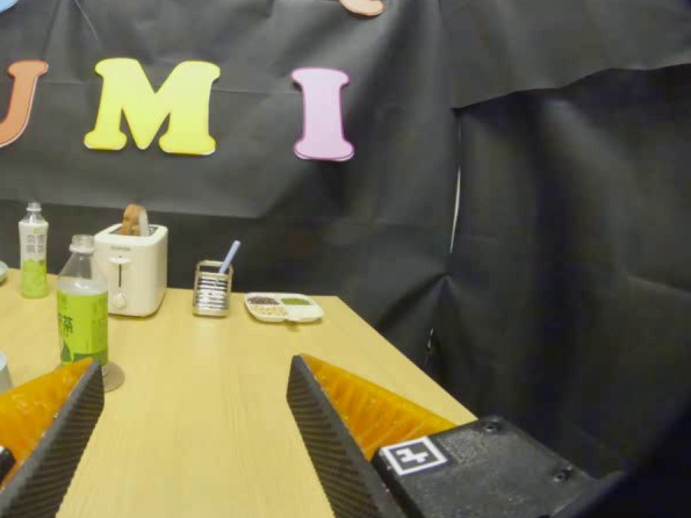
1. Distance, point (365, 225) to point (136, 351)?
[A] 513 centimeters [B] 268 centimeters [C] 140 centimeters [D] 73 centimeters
[D] 73 centimeters
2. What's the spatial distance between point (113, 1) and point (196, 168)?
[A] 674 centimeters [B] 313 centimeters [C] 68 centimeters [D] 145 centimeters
[C] 68 centimeters
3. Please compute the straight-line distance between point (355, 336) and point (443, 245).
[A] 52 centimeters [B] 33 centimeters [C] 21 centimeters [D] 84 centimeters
[A] 52 centimeters
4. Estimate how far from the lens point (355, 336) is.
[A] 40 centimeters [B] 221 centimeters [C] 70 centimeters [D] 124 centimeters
[C] 70 centimeters
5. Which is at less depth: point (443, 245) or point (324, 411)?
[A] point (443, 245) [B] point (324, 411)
[B] point (324, 411)
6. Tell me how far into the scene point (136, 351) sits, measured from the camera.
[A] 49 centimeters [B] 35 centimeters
[A] 49 centimeters
